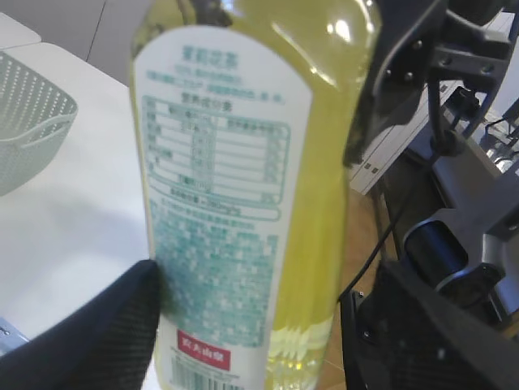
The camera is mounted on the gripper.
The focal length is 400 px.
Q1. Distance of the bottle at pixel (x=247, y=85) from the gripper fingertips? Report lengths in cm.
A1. 6.5 cm.

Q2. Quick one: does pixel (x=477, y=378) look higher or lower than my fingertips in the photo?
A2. Lower.

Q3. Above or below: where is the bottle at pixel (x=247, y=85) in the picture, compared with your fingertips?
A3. Above.

